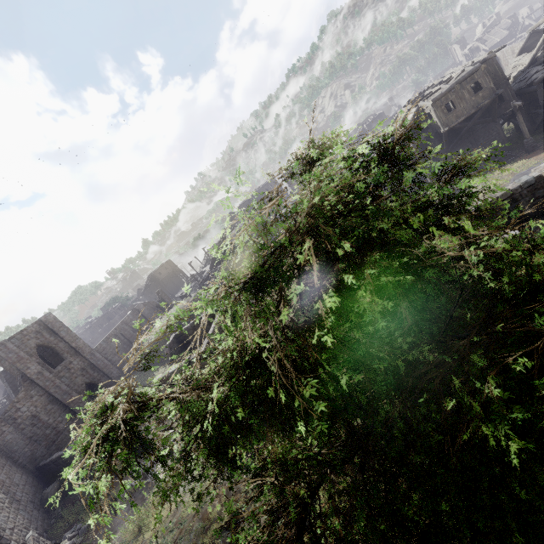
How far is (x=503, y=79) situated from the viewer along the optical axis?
25906 millimetres

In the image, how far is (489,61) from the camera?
25.5m

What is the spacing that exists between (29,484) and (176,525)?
660 inches

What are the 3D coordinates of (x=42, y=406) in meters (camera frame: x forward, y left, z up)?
(24.44, 20.66, -12.10)

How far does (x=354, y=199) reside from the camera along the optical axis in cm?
206

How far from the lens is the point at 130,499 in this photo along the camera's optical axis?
52.3ft

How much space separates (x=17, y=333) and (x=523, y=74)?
5697cm

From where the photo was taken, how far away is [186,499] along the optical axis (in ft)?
41.9

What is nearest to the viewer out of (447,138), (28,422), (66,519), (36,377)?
(66,519)

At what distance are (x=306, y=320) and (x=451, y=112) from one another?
107 ft

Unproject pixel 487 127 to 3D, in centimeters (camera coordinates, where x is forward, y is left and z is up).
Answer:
(2733, -2165, 1448)

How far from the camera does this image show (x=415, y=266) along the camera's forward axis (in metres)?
3.28

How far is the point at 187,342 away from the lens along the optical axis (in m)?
21.3

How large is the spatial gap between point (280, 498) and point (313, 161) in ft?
15.6

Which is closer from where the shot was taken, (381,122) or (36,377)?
(381,122)

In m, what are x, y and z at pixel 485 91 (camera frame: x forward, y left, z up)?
(24.50, -19.26, 16.27)

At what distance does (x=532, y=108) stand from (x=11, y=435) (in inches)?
2322

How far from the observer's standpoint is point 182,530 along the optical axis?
10898 mm

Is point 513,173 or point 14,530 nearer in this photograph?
point 14,530

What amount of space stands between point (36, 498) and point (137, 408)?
1057 inches

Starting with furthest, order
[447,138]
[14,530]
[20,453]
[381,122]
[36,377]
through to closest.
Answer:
[447,138] > [36,377] > [20,453] > [14,530] > [381,122]

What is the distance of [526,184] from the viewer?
15594 millimetres

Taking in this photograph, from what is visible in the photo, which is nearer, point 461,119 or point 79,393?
point 461,119
